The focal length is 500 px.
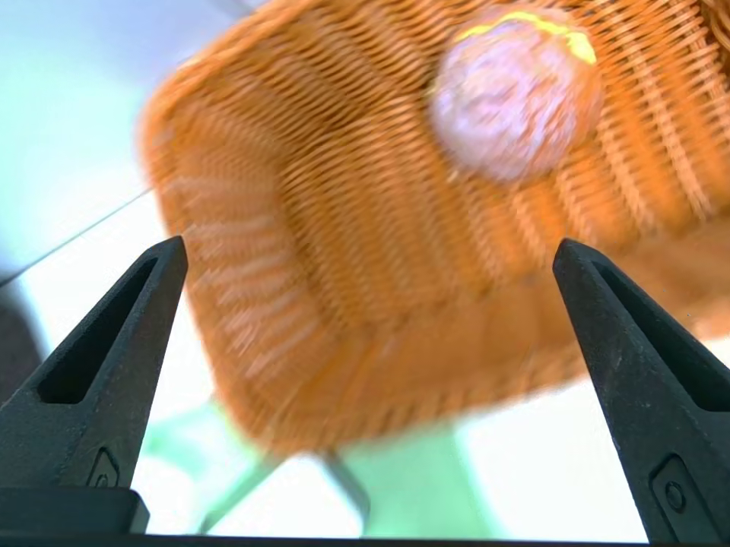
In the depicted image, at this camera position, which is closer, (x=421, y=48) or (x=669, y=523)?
(x=669, y=523)

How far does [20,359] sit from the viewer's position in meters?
0.376

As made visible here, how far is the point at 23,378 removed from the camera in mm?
369

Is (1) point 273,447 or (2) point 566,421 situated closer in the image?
(1) point 273,447

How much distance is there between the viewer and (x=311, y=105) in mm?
283

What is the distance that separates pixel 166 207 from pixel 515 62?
7.05 inches

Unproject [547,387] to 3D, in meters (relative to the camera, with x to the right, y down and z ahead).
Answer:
(0.067, 0.042, 0.187)

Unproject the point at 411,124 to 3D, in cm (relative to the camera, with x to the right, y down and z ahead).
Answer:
(2.6, -8.6, 28.9)

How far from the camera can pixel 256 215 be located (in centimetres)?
29.1

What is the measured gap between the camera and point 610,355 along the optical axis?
0.324 ft

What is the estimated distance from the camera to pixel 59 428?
0.066m

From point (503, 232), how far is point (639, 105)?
86 mm

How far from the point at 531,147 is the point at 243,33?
14.7 cm

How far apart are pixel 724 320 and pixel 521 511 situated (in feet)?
0.518

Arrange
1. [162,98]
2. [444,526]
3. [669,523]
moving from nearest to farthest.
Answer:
1. [669,523]
2. [162,98]
3. [444,526]

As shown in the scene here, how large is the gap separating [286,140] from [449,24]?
11.1 centimetres

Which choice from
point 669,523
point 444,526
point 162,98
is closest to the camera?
point 669,523

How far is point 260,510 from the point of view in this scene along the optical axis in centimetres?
29.4

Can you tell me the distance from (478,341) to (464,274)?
2.26 inches

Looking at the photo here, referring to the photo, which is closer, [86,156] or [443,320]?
[443,320]

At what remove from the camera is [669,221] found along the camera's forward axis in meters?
0.243

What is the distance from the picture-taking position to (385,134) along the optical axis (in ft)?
0.968

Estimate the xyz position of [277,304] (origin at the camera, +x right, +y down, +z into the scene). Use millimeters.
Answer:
(-51, 18, 282)
